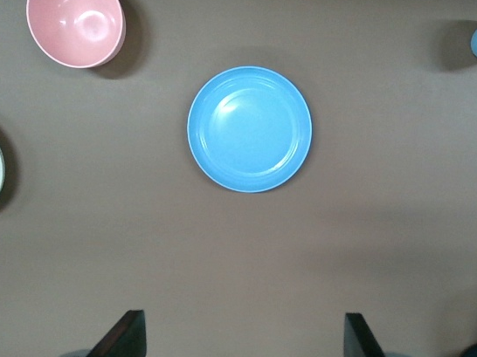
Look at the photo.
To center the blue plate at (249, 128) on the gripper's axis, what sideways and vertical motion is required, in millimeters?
20 to the left / 127 up
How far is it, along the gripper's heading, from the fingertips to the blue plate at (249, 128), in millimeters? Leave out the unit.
415
